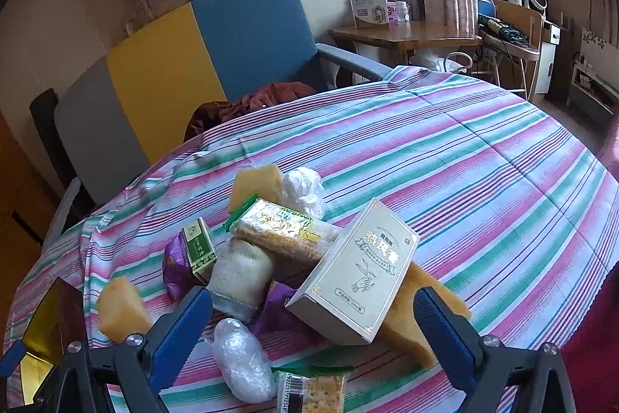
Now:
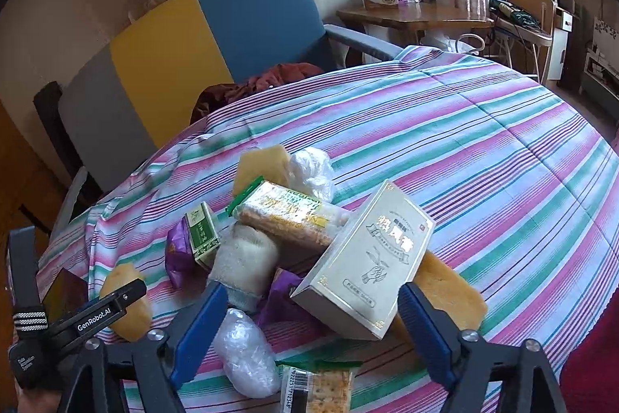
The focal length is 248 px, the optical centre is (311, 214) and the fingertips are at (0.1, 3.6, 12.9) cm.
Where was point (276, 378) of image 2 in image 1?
[272, 384]
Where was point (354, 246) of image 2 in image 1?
[344, 259]
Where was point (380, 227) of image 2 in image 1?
[368, 242]
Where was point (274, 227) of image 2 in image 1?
[268, 242]
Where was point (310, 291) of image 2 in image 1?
[305, 299]
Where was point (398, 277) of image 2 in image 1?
[385, 286]
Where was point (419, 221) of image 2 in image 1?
[405, 236]
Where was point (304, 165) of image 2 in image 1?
[296, 184]
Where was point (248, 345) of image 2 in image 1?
[246, 353]
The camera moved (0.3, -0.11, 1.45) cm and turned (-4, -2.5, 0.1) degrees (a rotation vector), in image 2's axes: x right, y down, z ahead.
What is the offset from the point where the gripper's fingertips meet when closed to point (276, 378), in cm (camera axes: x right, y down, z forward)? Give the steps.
Same point in image 1: (272, 384)
Lens distortion: too large to triangulate
Estimated depth: about 14.6 cm
Right of the camera: about -2.5 cm
Down from the camera: about 11.6 cm
From the fingertips = (right, down, depth) - fingertips = (-2.5, 11.6, 14.6) - (0.1, 3.6, 12.9) = (-2.6, 8.0, 1.7) cm
Between the fingers? no
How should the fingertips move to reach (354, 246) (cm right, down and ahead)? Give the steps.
Same point in image 1: (344, 259)
Lens distortion: small
With the camera's turn undone = (344, 259) rotated by (4, 2.5, -0.1) degrees = (355, 241)
Shift in y = 241 - 246 = -5 px, too small to triangulate
Estimated depth: about 14.5 cm
Right of the camera = (x - centre x) * depth / focal length = (354 - 311) * 14.5 / 248 = 2.5 cm
Down from the camera = (y - centre y) * depth / focal length = (246 - 214) * 14.5 / 248 = 1.9 cm
From the fingertips = (right, down, depth) - fingertips = (2.5, 1.9, 14.5) - (0.1, 3.6, 12.9) = (2.4, -1.7, 1.6) cm
Between the fingers? no
